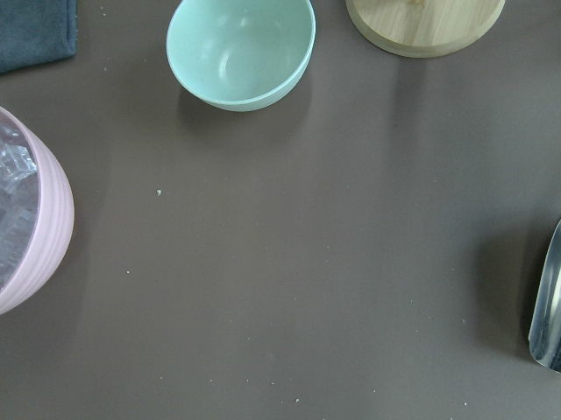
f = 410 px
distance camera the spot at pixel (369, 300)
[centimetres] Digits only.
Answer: 35
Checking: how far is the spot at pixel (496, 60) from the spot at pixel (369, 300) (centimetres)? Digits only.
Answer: 25
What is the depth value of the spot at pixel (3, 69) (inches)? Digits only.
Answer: 18
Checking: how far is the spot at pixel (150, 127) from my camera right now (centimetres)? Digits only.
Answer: 42
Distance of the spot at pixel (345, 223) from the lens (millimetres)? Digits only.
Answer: 366
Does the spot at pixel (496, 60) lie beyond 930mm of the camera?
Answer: nope
